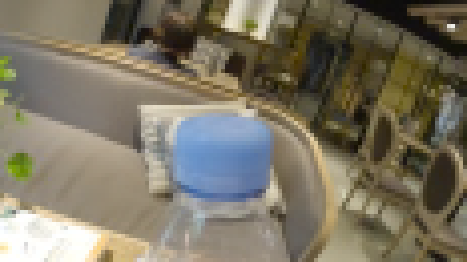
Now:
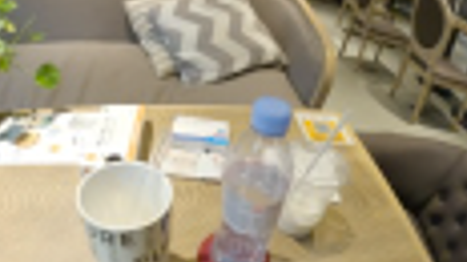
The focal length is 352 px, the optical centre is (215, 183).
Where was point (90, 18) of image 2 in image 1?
[102, 110]
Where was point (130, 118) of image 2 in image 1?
[86, 248]
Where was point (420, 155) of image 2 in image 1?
out of view
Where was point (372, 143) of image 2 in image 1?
out of view
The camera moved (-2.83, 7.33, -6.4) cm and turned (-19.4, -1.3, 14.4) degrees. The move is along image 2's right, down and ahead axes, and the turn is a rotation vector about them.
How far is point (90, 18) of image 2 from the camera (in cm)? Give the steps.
Same point in image 1: (102, 110)
Lens distortion: too large to triangulate
Depth ≈ 132.5 cm
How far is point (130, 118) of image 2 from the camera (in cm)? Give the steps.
Same point in image 1: (86, 248)
Lens distortion: too large to triangulate
Depth ≈ 54.0 cm
